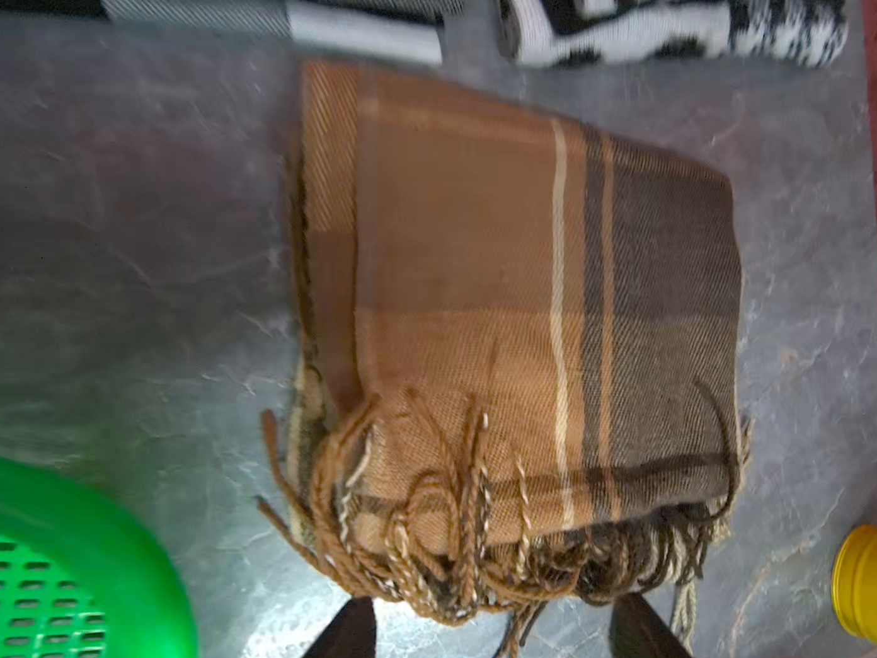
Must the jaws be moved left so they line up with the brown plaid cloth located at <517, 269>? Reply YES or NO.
NO
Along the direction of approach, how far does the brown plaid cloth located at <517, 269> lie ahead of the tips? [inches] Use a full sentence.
Ignoring sideways offset, the brown plaid cloth located at <517, 269> is ahead of the fingertips along the approach axis by 6.4 in.
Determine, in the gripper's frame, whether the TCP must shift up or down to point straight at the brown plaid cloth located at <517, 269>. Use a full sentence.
In the gripper frame, pointing straight at the brown plaid cloth located at <517, 269> requires the gripper to move up.
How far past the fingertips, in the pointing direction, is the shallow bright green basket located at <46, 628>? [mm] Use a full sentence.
For the fingertips to be even with the shallow bright green basket located at <46, 628>, the arm must advance 45 mm.
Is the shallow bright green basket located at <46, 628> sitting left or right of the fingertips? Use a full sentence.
To reach the shallow bright green basket located at <46, 628>, the hand has to go left.
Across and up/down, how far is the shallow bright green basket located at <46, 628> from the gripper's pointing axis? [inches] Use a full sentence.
Aligning the claw with the shallow bright green basket located at <46, 628> in the gripper frame takes 7.0 in left and 2.9 in down.
